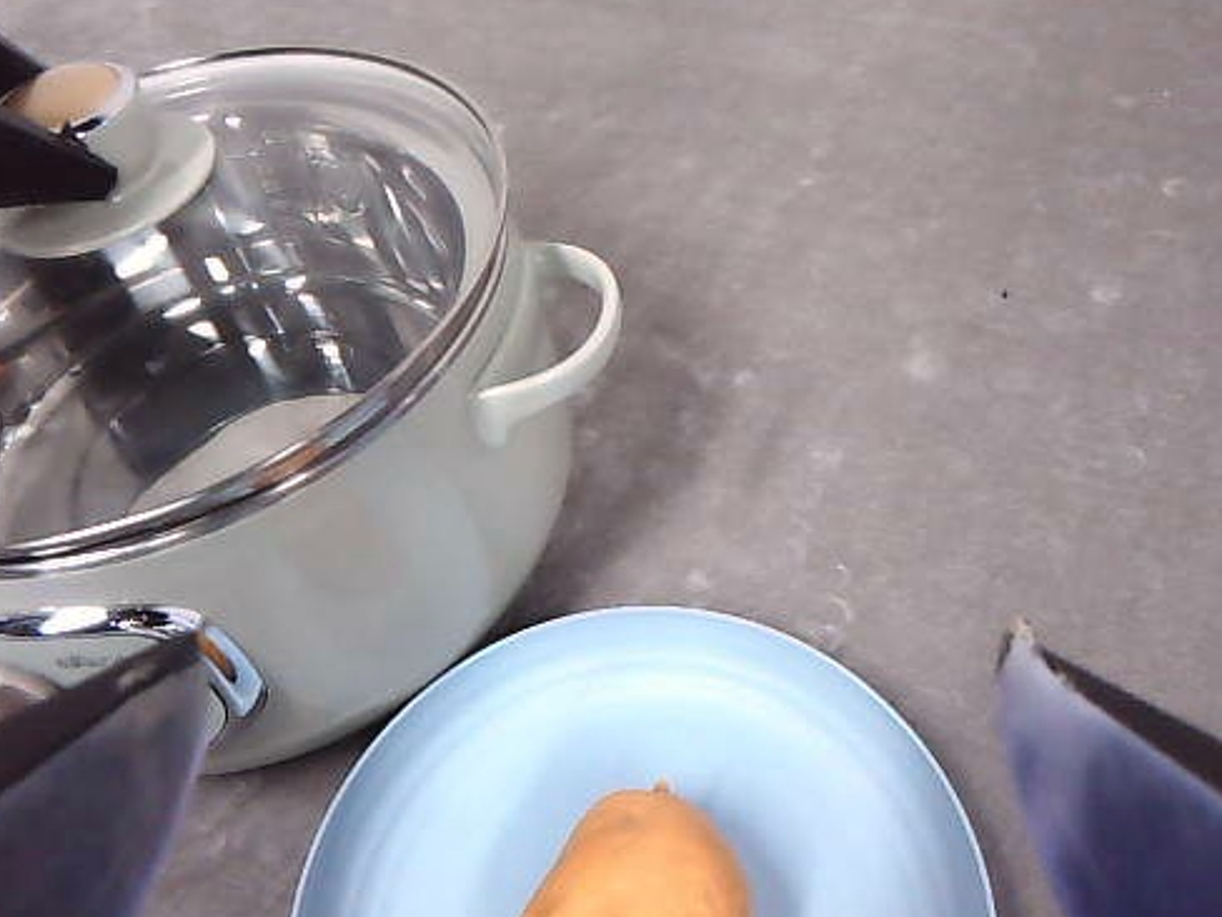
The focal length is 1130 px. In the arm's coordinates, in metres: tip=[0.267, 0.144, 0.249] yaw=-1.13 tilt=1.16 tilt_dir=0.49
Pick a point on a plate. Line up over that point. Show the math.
Plate: pixel (514, 800)
Going straight down, the gripper lands: below the picture
Offset right in the picture ≈ -0.048 m
Offset up in the picture ≈ 0.101 m
Picture right, in the arm's axes = (cos(yaw), sin(yaw)) = (cos(-1.13), sin(-1.13)) = (0.427, -0.904)
Picture up, in the arm's axes = (-sin(yaw), cos(yaw)) = (0.904, 0.427)
Move = offset right × picture right + offset up × picture up = -0.048 × (0.427, -0.904) + 0.101 × (0.904, 0.427) = (0.071, 0.087) m
New position = tip + move = (0.267, 0.144) + (0.071, 0.087) = (0.338, 0.231) m
Length of the move = √(0.071² + 0.087²) = 0.112 m
Lined up before moving (within 0.02 m)? 0.112 ≥ 0.02, so no
